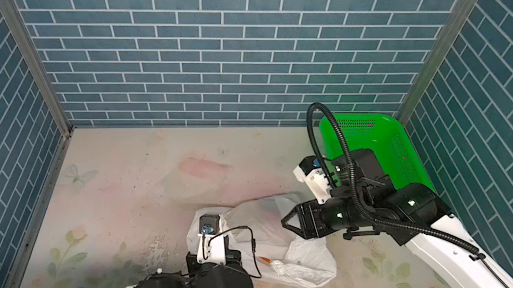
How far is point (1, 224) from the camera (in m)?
0.909
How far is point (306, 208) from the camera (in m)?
0.624
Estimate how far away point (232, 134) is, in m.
1.228
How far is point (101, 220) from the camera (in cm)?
101.4
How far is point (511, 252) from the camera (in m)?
0.788
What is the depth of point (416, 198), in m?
0.493
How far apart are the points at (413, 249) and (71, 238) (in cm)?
84.2
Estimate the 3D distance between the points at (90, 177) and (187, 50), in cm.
49.9
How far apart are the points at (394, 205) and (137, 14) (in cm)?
81.1
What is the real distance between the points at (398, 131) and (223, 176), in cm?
58.1
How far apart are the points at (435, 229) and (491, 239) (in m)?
0.546
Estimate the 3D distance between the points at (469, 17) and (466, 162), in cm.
39.0
